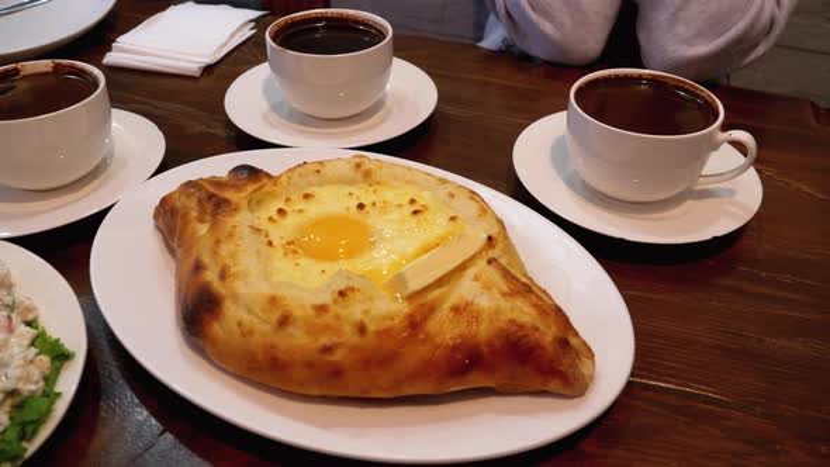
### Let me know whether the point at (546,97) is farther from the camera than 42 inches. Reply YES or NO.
NO

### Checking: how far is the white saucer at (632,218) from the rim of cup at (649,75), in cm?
about 10.7 centimetres

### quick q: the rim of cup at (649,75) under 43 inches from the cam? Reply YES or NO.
YES

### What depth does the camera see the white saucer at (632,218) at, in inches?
about 24.3 inches

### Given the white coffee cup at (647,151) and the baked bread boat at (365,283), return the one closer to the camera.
the baked bread boat

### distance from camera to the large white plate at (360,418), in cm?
about 47.1 centimetres

